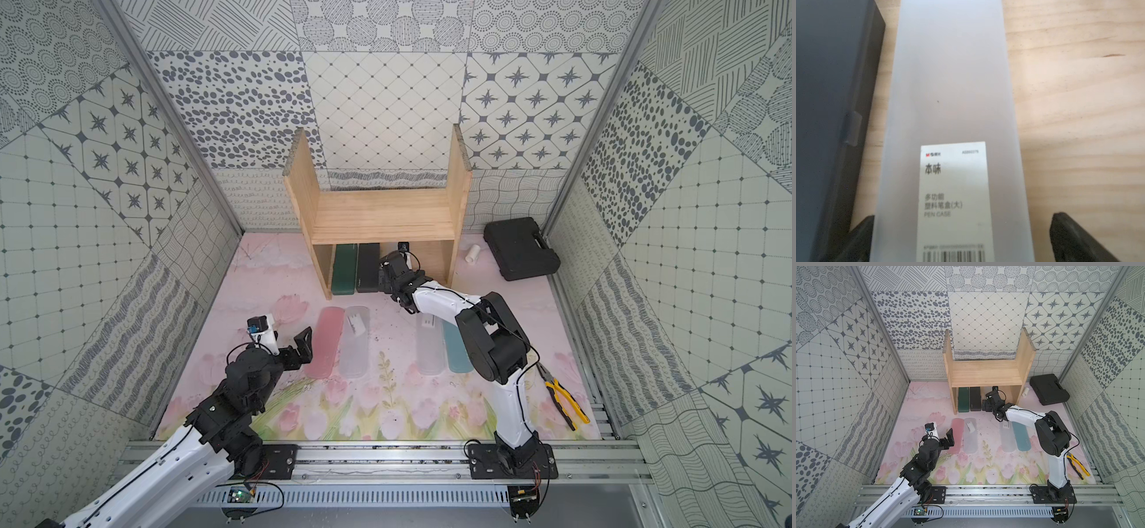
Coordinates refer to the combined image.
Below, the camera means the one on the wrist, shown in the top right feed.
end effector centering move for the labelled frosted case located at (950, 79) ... left by 1 centimetre / up by 5 centimetres
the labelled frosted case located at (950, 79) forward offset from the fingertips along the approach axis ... 5 centimetres
